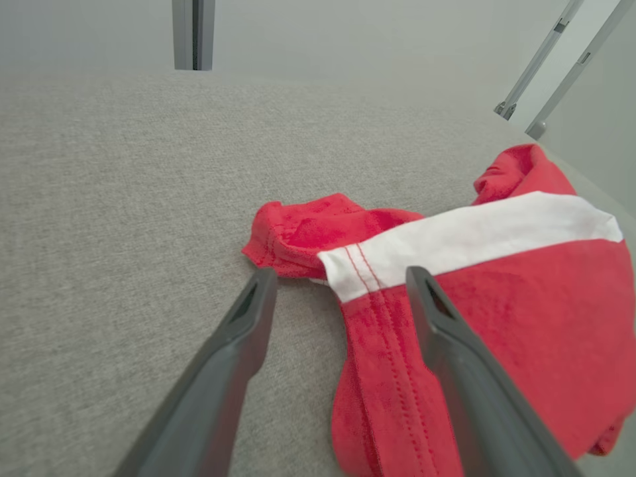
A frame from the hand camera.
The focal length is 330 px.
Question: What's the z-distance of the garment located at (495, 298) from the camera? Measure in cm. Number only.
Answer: 12.7

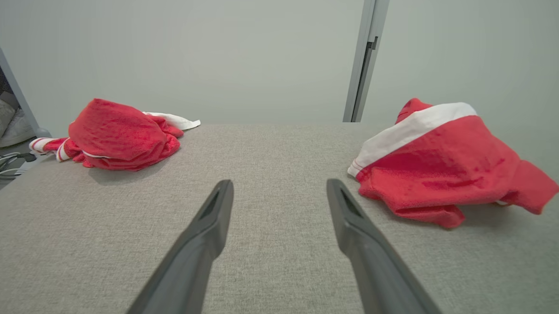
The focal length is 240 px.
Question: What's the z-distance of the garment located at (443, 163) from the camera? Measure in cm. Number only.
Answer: 21.1

